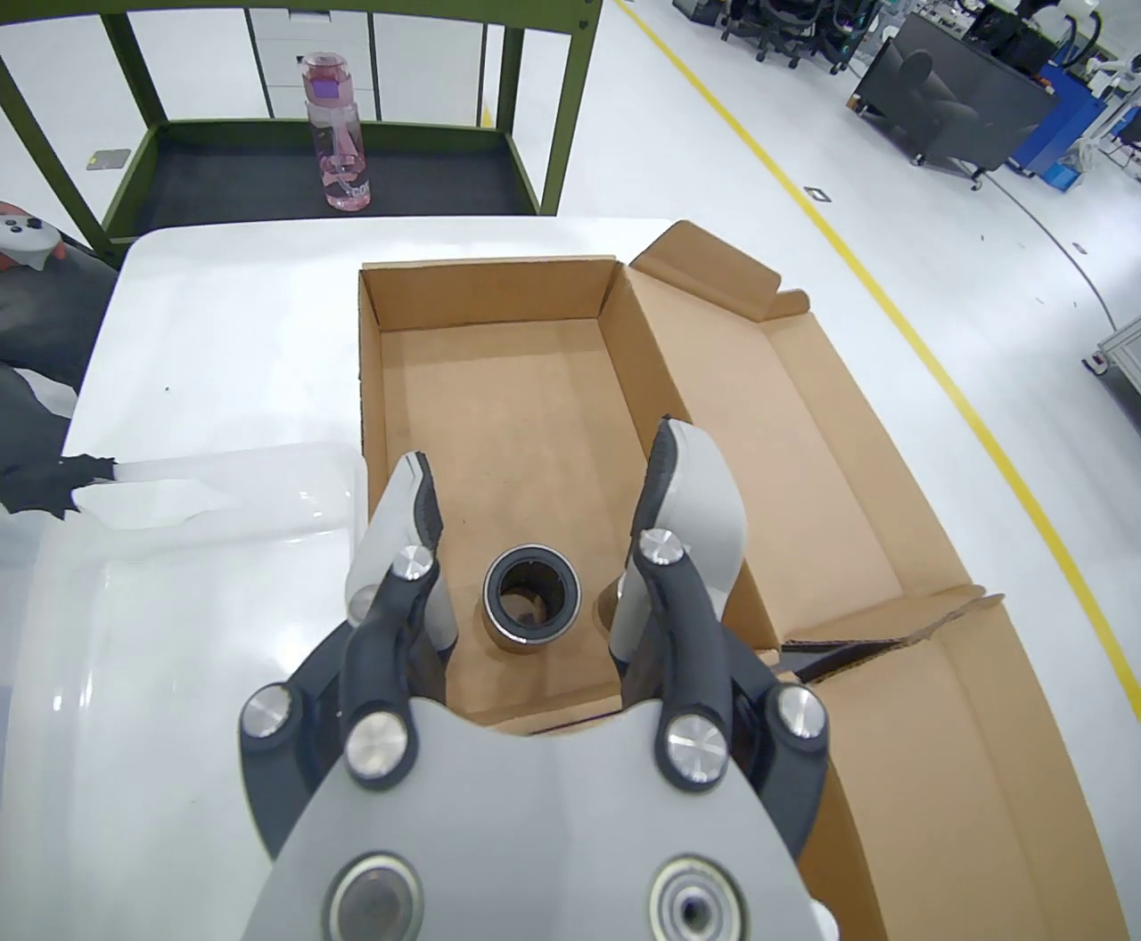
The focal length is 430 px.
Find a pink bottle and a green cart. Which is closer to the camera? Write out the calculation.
Pink bottle: pixel (338, 132), depth ≈ 63.9 cm
Green cart: pixel (509, 84), depth ≈ 79.5 cm
Comparison: 63.9 < 79.5
Closer: pink bottle
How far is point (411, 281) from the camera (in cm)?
33.5
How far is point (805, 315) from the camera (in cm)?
47.4
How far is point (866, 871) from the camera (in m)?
0.185
